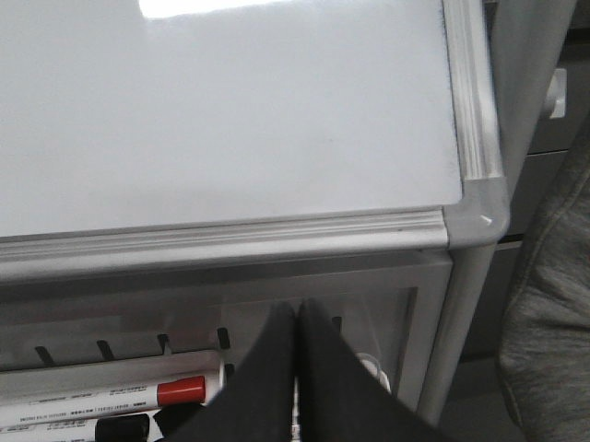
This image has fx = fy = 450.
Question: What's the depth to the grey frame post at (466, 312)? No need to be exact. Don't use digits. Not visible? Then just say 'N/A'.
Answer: twenty-nine centimetres

